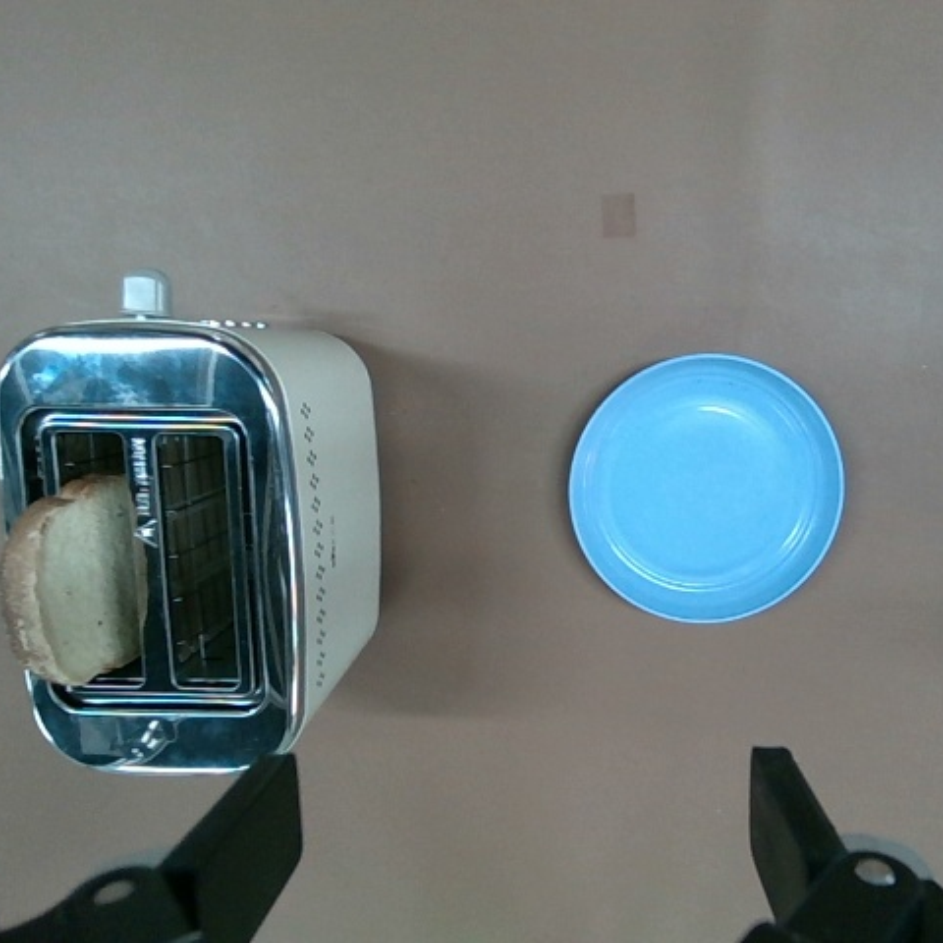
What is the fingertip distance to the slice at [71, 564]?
32.5 cm.
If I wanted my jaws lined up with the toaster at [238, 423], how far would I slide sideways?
Left: 16.2 cm.
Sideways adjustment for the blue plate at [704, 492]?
Right: 10.4 cm.
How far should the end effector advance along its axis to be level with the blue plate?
40.9 cm.
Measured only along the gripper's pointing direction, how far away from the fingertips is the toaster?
22.6 cm.
